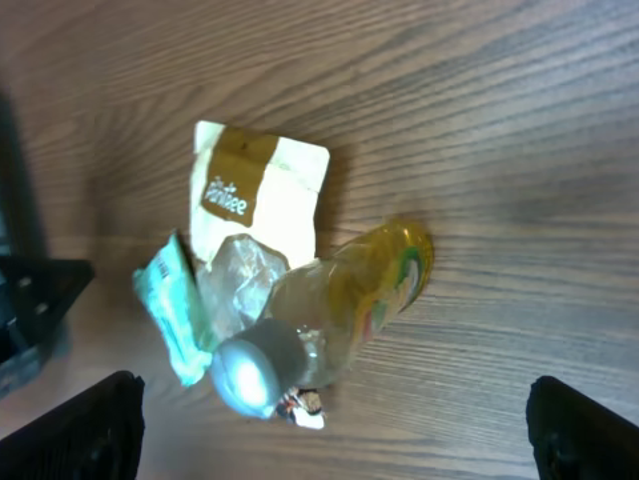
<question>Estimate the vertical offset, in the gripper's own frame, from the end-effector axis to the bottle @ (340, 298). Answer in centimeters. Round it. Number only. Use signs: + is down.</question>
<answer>3</answer>
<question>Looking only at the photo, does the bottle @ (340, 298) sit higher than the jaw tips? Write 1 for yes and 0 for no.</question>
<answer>1</answer>
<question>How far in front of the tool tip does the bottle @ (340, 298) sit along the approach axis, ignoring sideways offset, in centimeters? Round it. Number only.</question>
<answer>9</answer>
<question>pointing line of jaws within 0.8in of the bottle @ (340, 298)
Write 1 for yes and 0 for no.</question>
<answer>0</answer>
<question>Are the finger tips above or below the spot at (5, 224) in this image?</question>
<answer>below</answer>
